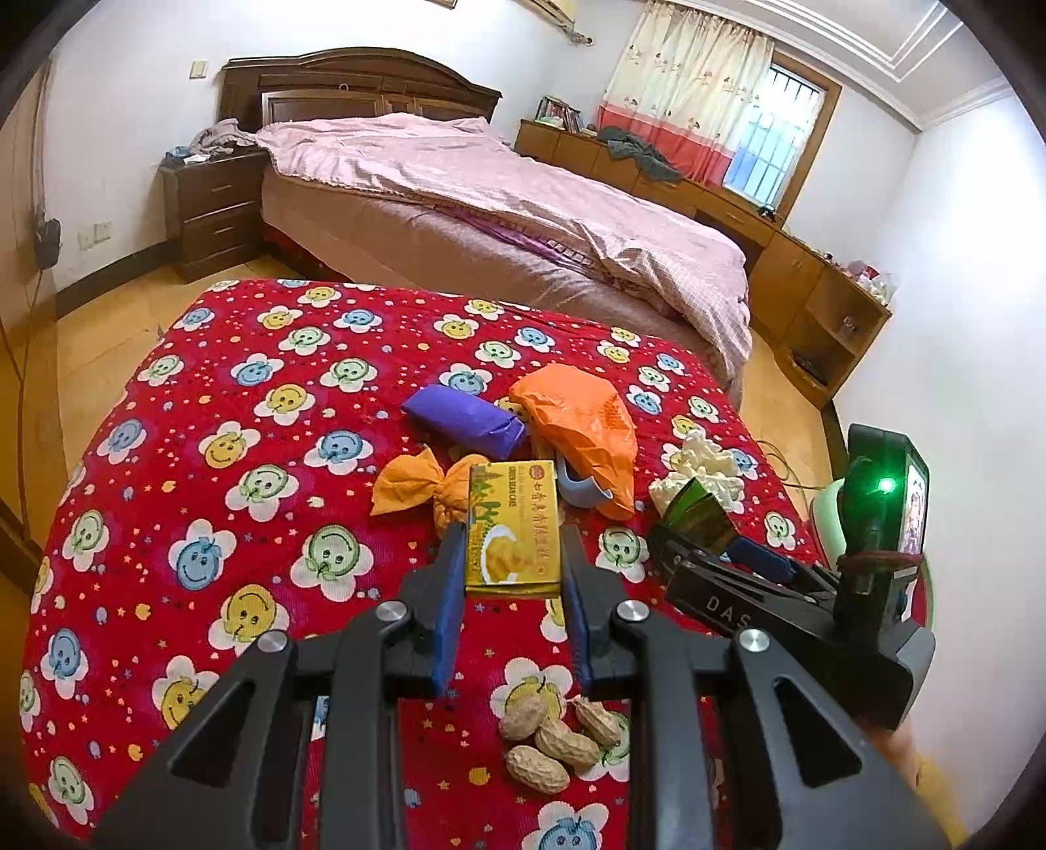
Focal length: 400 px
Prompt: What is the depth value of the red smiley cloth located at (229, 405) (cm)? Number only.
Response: 21.4

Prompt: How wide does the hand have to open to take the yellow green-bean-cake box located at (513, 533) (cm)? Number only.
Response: 2.6

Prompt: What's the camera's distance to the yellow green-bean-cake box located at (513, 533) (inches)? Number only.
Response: 4.4

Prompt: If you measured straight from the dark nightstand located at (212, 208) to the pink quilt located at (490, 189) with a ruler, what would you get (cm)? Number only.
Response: 114.7

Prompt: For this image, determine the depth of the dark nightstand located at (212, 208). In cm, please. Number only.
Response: 105.6

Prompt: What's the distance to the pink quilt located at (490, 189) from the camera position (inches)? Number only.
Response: 39.1

